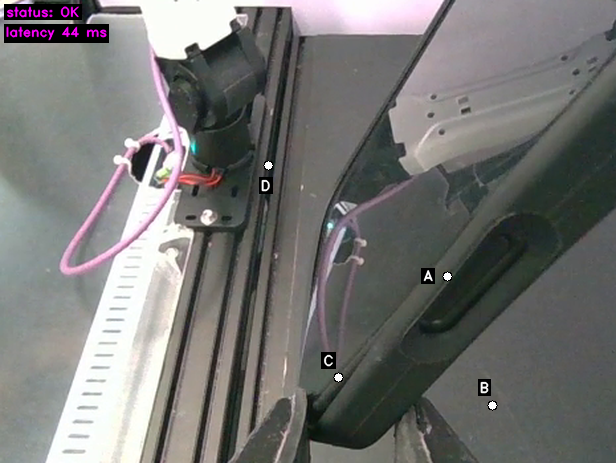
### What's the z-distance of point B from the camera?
Estimated at 15.5 inches.

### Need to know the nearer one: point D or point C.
It's point C.

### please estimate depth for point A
Somewhere near 2.7 inches.

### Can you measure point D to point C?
Close to 19.5 inches.

